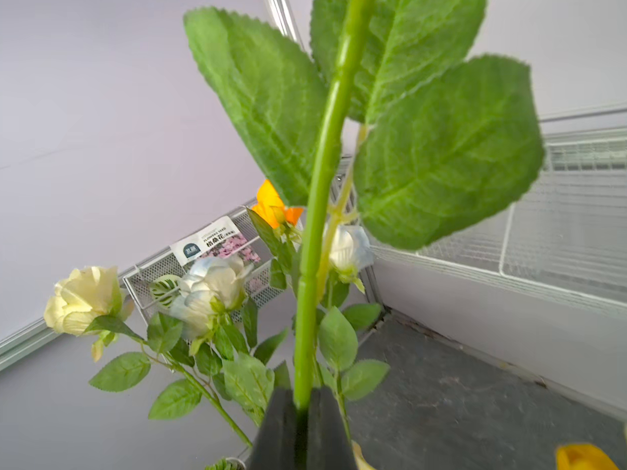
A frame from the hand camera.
Prompt: Does pixel (228, 298) fall at a range of less than 60 centimeters from the camera? Reply YES or NO.
Response: YES.

Prompt: Pixel (138, 445) is less than 100 centimeters from camera, true? Reply YES or NO.
Response: YES.

Prompt: Does pixel (273, 167) or pixel (38, 113) sit farther from the camera?
Response: Pixel (38, 113).

